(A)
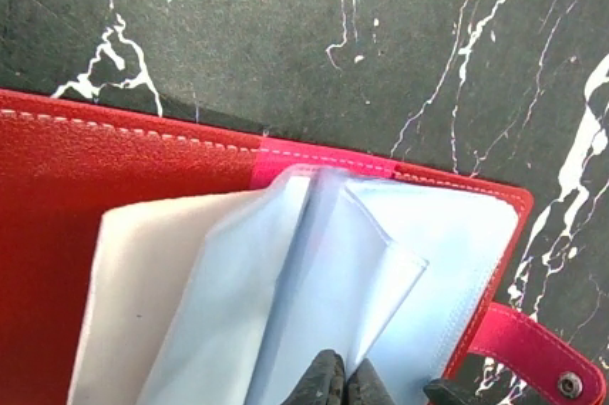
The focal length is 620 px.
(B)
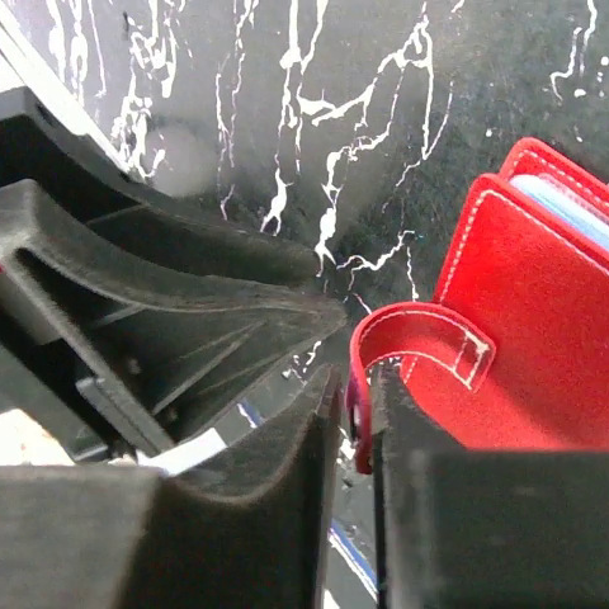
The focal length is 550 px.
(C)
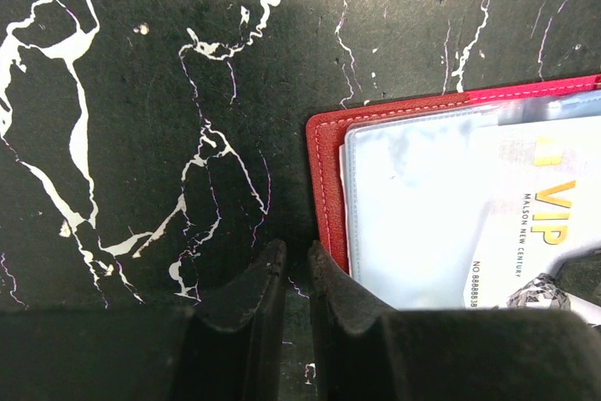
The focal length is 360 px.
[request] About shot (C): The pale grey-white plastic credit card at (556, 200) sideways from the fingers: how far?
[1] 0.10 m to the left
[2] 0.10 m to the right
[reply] [2] 0.10 m to the right
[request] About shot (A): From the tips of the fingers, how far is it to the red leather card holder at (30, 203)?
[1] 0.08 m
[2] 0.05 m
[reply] [1] 0.08 m
